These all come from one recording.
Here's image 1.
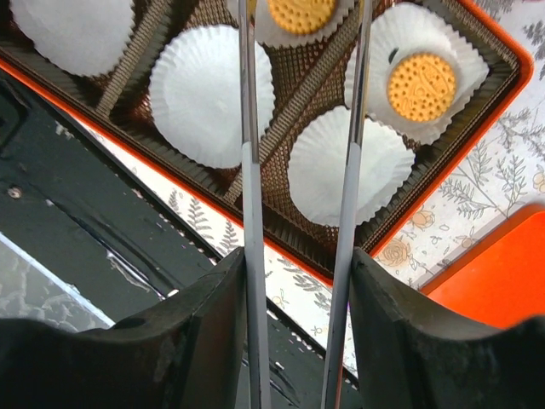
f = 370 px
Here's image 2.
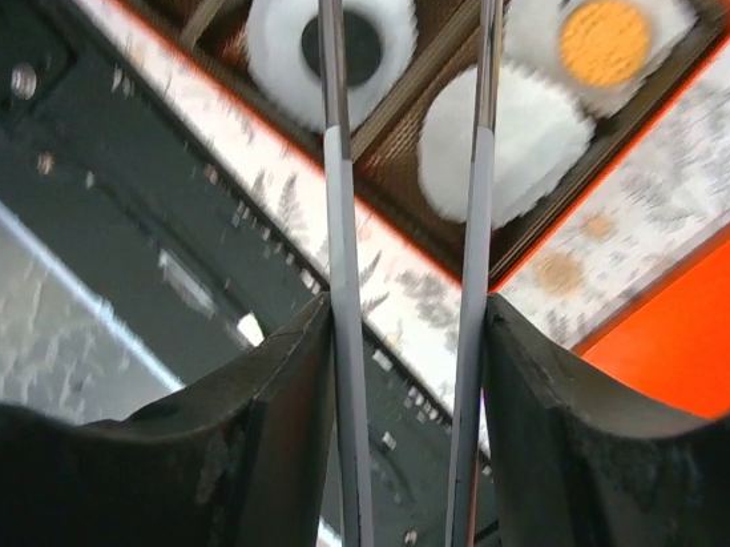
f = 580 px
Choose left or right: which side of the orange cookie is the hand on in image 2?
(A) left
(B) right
A
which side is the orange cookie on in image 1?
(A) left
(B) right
B
